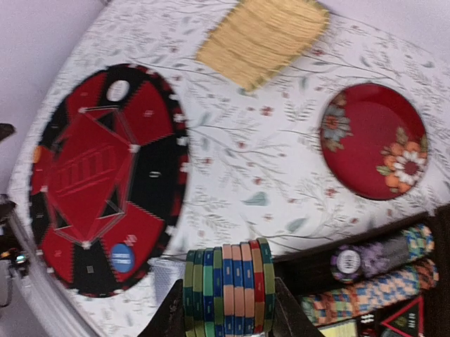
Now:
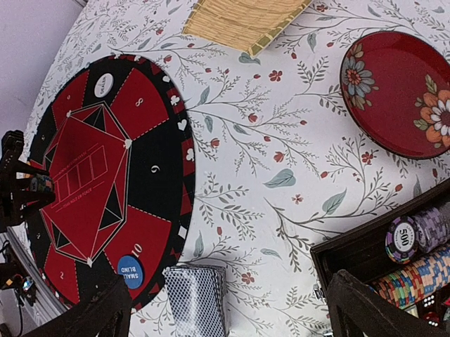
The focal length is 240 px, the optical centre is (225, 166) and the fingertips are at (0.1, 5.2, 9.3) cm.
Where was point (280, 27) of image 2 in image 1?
[276, 69]
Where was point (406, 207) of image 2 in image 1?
[354, 238]
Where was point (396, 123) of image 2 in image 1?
[360, 167]
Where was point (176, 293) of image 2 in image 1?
[159, 279]
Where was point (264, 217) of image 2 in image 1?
[239, 228]
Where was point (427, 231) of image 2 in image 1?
[367, 260]
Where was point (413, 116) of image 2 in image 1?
[377, 162]
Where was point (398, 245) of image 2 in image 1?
[340, 267]
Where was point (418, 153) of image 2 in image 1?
[375, 194]
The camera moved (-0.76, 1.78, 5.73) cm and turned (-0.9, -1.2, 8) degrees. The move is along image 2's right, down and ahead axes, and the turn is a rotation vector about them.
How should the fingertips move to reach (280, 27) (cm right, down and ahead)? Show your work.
Match in image 1: (276, 69)
Lens distortion: too large to triangulate
Depth ≈ 24.1 cm
Right of the camera ≈ 6.3 cm
Down from the camera ≈ -16.2 cm
Offset = (right, down, depth) - fingertips = (6.3, -16.2, 24.1) - (0.1, 5.2, 9.3) = (6.2, -21.4, 14.8) cm
Between the fingers? no
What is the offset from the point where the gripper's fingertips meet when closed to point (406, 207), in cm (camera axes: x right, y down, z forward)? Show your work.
Match in image 1: (354, 238)
Lens distortion: too large to triangulate
Depth ≈ 17.2 cm
Right of the camera ≈ 16.3 cm
Down from the camera ≈ 3.7 cm
Offset = (right, down, depth) - fingertips = (16.3, 3.7, 17.2) - (0.1, 5.2, 9.3) = (16.2, -1.5, 7.9) cm
Between the fingers? no
